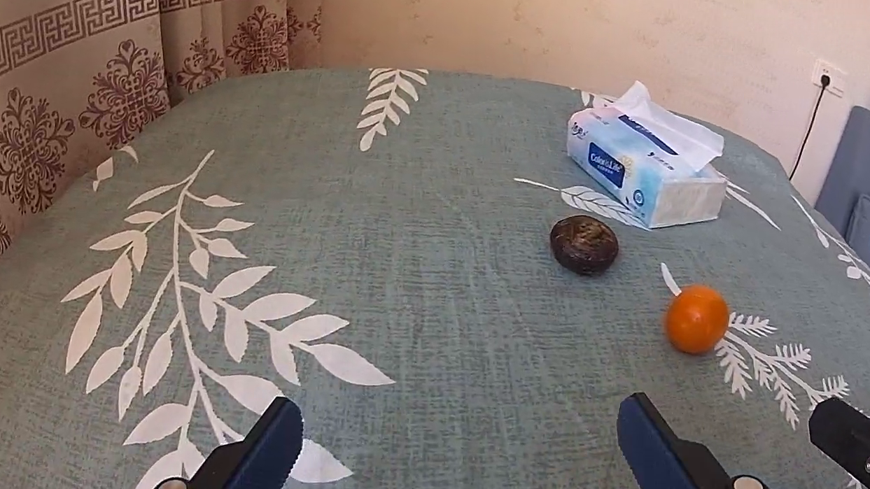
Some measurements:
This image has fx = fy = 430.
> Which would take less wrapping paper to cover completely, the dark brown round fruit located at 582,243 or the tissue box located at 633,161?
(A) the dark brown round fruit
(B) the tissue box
(A) the dark brown round fruit
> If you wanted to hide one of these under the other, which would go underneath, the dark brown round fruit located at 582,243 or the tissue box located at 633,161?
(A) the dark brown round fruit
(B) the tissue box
(A) the dark brown round fruit
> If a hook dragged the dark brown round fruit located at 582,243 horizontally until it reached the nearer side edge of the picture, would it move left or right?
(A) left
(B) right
(B) right
